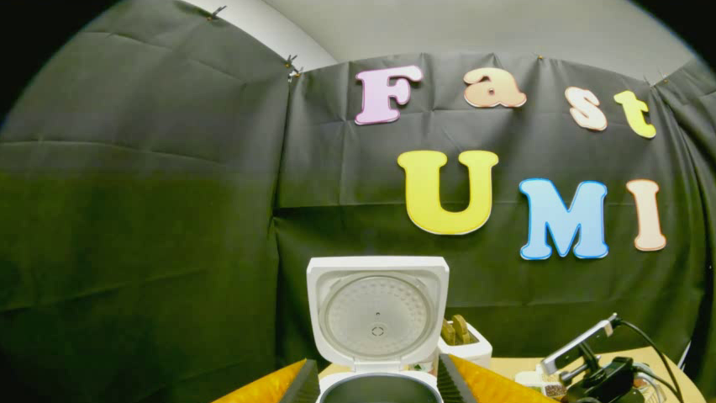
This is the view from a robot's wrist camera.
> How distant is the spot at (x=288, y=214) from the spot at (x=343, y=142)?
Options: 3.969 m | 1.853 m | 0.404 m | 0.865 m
0.404 m
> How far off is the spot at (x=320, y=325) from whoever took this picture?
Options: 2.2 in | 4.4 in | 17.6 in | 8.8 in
17.6 in
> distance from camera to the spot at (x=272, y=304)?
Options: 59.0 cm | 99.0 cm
99.0 cm
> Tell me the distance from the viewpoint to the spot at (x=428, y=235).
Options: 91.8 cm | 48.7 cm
91.8 cm
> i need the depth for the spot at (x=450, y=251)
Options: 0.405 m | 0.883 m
0.883 m
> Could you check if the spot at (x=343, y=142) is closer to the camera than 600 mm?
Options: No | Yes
No
